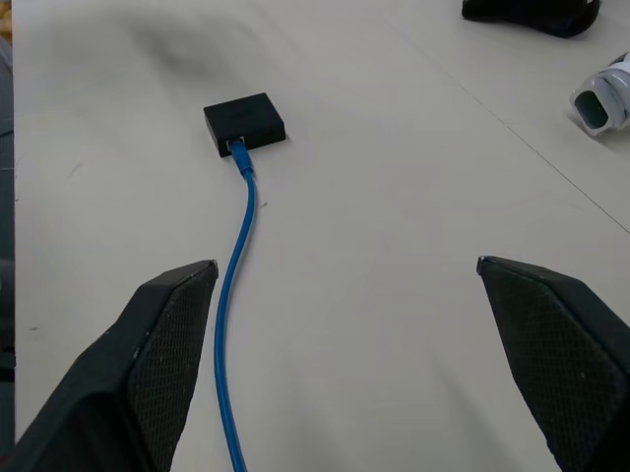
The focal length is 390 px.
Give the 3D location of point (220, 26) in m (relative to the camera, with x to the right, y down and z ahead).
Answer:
(-0.097, -0.230, 0.422)

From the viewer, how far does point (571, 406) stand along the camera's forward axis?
6.7 cm

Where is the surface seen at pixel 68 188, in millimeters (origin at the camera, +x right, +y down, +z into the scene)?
(-181, -35, 288)

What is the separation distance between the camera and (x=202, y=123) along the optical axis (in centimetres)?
32.9

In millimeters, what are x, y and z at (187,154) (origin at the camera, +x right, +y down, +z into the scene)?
(-97, -64, 306)

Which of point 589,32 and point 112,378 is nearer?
point 112,378

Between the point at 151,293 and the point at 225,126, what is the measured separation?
0.252 meters

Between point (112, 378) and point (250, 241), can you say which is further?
point (250, 241)

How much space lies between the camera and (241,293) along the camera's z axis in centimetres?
22.8

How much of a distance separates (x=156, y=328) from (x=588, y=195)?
331 mm

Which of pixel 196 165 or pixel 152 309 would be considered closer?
pixel 152 309

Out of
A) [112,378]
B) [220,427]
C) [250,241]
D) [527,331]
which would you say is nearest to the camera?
[112,378]

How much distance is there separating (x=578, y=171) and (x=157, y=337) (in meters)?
0.344

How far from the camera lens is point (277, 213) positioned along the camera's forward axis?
0.271 metres

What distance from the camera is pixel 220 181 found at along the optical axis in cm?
29.0

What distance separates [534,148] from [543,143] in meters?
0.012

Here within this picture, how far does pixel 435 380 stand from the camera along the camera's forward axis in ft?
0.588

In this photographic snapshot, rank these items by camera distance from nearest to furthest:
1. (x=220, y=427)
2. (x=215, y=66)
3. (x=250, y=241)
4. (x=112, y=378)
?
(x=112, y=378) < (x=220, y=427) < (x=250, y=241) < (x=215, y=66)

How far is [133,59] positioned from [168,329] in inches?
15.66

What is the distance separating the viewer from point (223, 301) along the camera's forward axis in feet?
0.728

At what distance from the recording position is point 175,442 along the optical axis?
0.073 metres

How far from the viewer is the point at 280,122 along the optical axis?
1.017 feet

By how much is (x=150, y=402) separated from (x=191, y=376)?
20 millimetres
